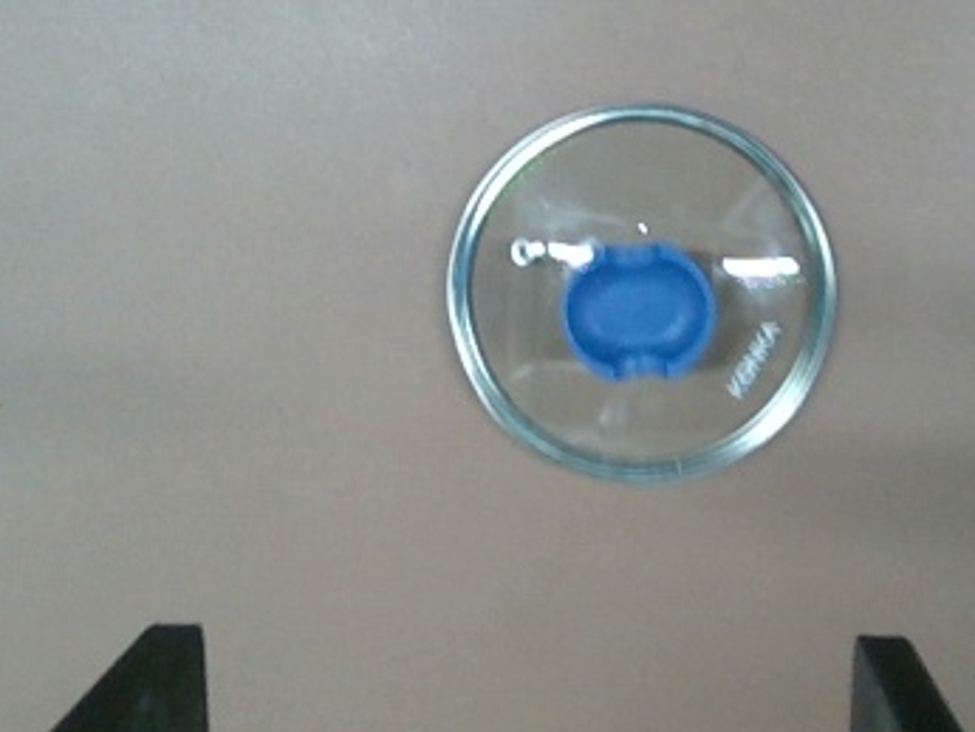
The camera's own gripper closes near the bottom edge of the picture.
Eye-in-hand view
Fingers up or down in cam image for the blue knob at <637, 312> = up
fingertip-to-blue knob at <637, 312> lateral offset (inches; positive means right) = 1.0
forward gap from the gripper tips along the gripper's axis to the blue knob at <637, 312> (inches) = 11.2
